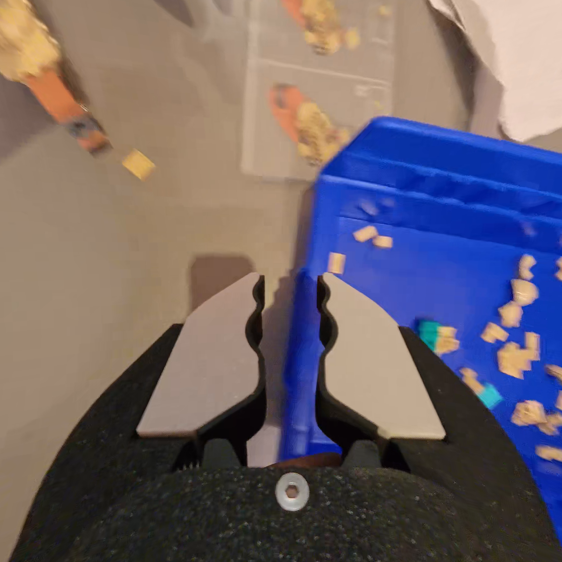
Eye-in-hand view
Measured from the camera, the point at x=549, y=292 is 25 centimeters away.
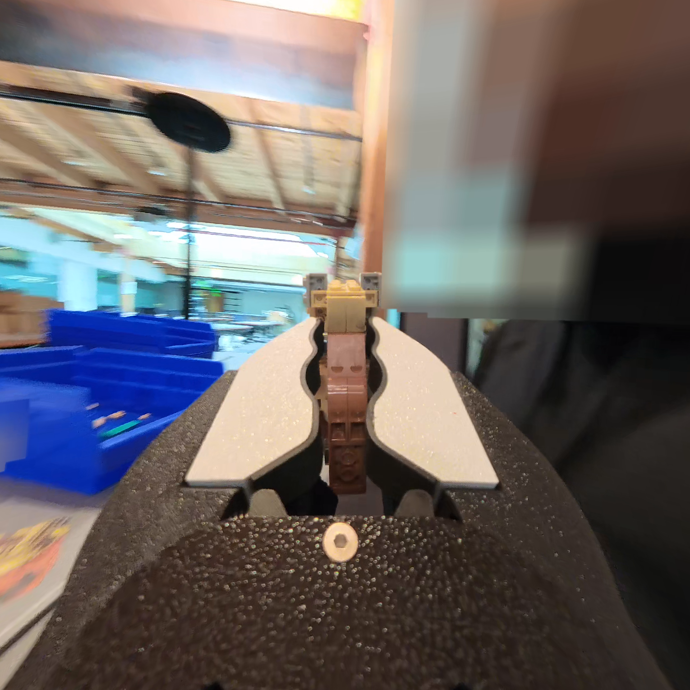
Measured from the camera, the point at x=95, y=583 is 5 centimeters away.
